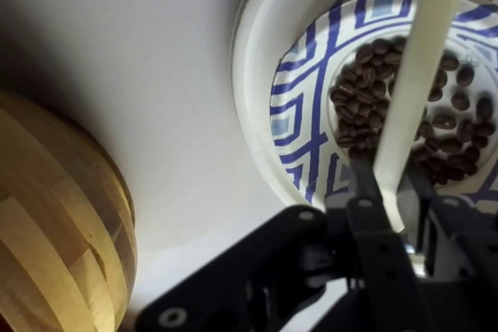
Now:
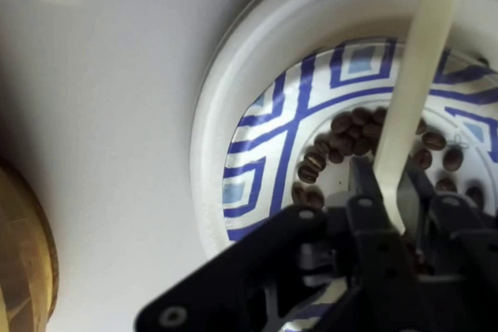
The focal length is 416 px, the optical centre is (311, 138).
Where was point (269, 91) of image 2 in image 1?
[302, 40]
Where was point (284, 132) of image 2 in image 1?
[317, 69]
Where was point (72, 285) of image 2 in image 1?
[144, 206]
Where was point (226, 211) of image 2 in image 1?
[277, 141]
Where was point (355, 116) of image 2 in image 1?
[377, 46]
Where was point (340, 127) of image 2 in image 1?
[364, 57]
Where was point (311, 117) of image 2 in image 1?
[338, 53]
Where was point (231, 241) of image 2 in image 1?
[284, 164]
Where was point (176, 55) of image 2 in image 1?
[200, 2]
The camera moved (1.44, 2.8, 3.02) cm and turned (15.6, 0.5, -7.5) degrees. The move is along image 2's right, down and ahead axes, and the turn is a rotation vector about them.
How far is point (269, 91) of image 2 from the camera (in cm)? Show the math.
Same point in image 1: (302, 40)
Lens distortion: small
Corrected for the turn = (302, 40) rotated by (-15.6, -0.5, 7.5) degrees = (304, 154)
Disparity in y = 154 - 91 = 63 px
Pixels from centre = 154 - 138 = 16 px
Depth = (focal length * move down - pixels from centre * move ahead) / disparity = (416 * 2.8 - 16 * 3.02) / 63 = (1164.8 - 48.32) / 63 = 1116.48 / 63 = 17.7 cm
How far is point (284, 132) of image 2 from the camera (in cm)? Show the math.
Same point in image 1: (317, 69)
Lens distortion: small
Corrected for the turn = (317, 69) rotated by (-15.6, -0.5, 7.5) degrees = (315, 184)
Disparity in y = 184 - 132 = 52 px
Pixels from centre = 184 - 138 = 46 px
Depth = (focal length * move down - pixels from centre * move ahead) / disparity = (416 * 2.8 - 46 * 3.02) / 52 = (1164.8 - 138.92) / 52 = 1025.88 / 52 = 19.7 cm
